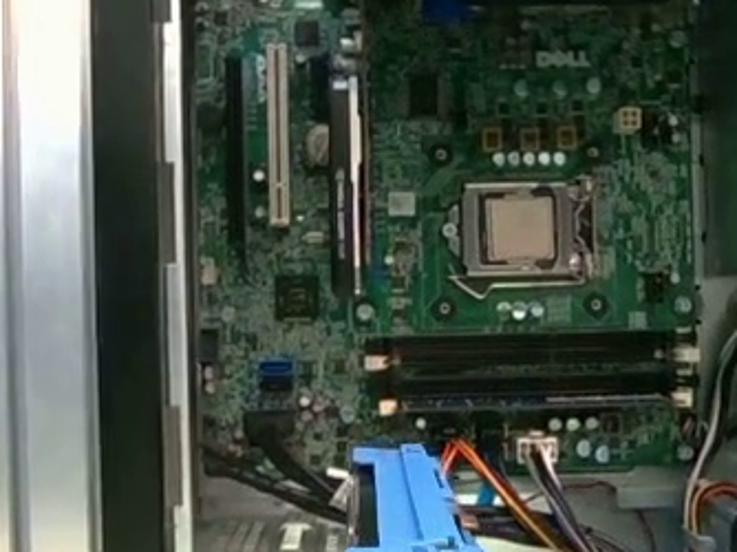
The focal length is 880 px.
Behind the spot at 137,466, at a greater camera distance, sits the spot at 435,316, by 0.16m.
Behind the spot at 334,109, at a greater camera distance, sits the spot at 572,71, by 0.07m.
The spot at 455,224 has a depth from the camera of 0.43m.
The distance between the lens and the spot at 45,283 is 0.44m.
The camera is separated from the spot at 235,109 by 0.42m.
